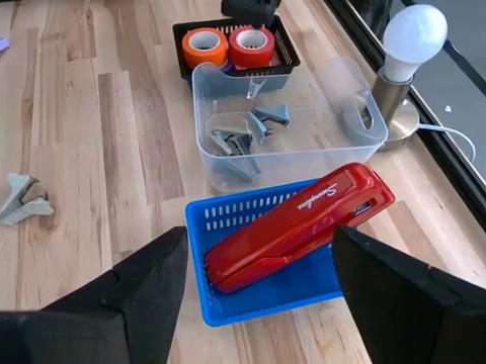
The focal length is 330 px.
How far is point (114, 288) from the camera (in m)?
0.065
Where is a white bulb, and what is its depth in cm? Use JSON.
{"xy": [410, 51], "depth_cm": 33.1}
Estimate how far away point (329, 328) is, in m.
0.315
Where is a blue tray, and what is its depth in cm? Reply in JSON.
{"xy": [207, 293], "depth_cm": 27.6}
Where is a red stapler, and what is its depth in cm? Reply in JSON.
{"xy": [298, 228], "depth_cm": 26.0}
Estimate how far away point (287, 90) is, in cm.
47.6
